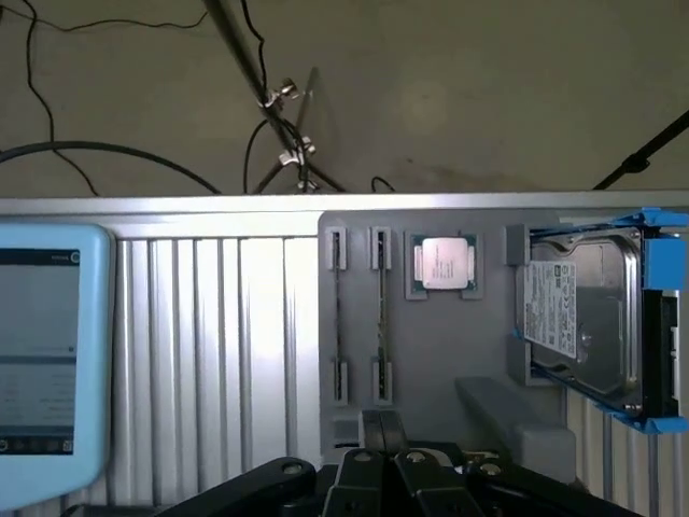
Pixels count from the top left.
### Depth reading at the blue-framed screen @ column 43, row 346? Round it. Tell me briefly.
The camera is 0.34 meters from the blue-framed screen @ column 43, row 346.

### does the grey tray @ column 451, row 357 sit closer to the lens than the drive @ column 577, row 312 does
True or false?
false

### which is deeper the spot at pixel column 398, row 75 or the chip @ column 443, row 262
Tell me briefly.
It would be the spot at pixel column 398, row 75.

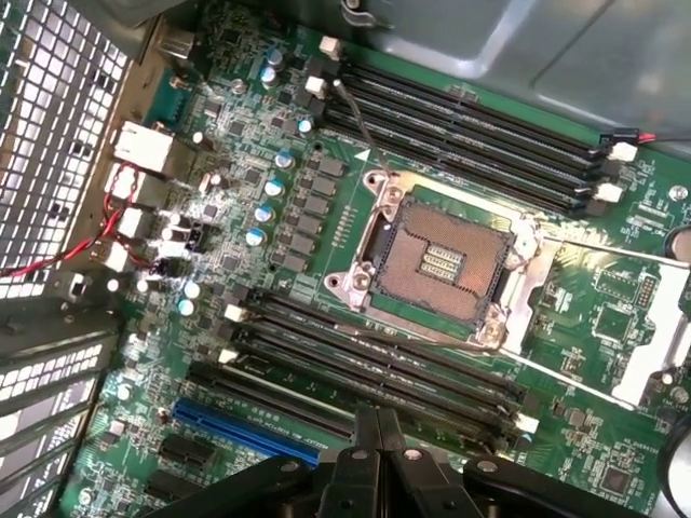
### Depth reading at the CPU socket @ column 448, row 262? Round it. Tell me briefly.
The camera is 0.22 meters from the CPU socket @ column 448, row 262.

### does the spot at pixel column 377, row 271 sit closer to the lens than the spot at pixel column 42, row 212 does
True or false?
false

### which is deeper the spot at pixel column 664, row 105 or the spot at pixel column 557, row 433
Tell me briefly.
It would be the spot at pixel column 557, row 433.

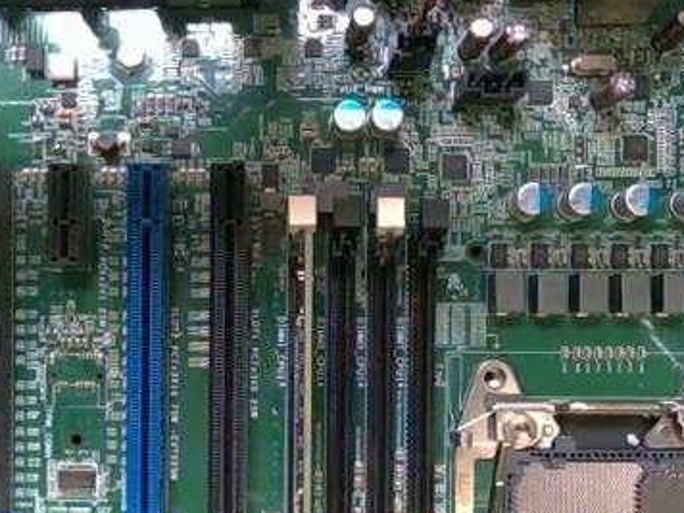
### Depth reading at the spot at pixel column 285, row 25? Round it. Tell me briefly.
The camera is 0.20 meters from the spot at pixel column 285, row 25.

